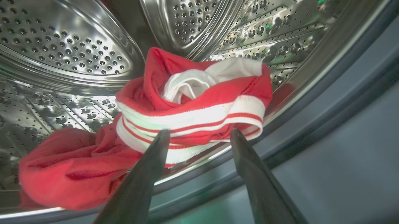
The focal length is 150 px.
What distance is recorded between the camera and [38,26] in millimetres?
215

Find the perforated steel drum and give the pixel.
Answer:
(62, 46)

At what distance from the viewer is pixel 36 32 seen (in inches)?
8.54

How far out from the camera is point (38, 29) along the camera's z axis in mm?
216
